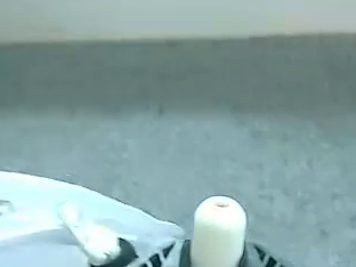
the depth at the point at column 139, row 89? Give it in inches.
About 19.1 in.
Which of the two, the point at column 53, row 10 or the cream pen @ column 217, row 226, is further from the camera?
The point at column 53, row 10.
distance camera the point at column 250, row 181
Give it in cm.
About 37.4 cm.
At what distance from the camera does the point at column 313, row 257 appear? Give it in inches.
About 12.5 in.
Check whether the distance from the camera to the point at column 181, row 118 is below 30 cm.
No.
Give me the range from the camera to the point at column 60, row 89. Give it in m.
About 0.521 m.
